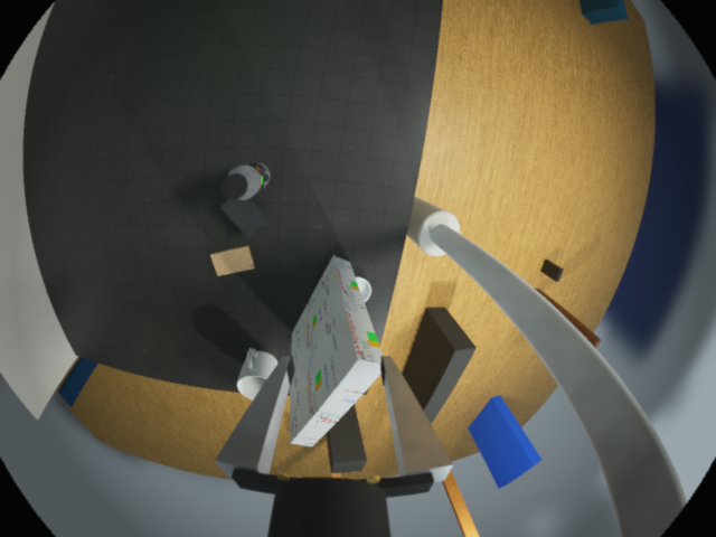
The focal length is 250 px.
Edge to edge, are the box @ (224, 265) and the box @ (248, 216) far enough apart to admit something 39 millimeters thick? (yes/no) no
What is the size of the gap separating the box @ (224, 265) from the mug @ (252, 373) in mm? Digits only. 165
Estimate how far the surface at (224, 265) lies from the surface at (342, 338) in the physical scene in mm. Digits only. 276
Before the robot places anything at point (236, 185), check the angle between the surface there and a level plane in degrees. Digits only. 1
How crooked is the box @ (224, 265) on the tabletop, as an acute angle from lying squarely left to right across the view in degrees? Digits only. 7
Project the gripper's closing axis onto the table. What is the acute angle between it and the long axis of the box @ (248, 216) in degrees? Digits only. 53
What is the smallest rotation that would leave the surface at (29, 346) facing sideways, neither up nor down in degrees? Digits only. 0
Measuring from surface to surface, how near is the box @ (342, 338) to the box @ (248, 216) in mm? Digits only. 134
